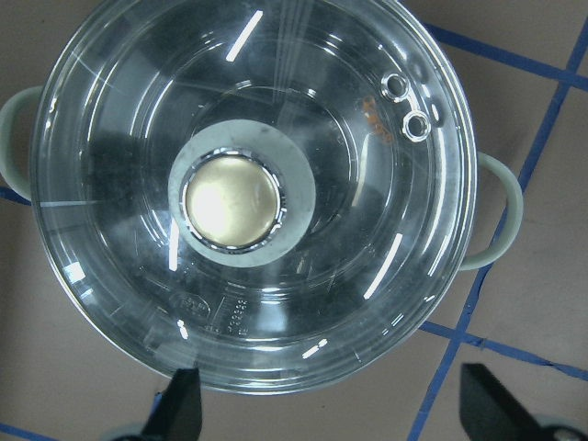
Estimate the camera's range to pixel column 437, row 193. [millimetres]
~246 millimetres
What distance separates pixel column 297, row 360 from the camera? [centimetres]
~25.7 centimetres
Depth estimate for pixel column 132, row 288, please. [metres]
~0.259 metres
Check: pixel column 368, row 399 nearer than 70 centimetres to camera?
Yes
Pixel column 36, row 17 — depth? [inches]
~13.8 inches
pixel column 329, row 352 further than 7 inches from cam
Yes
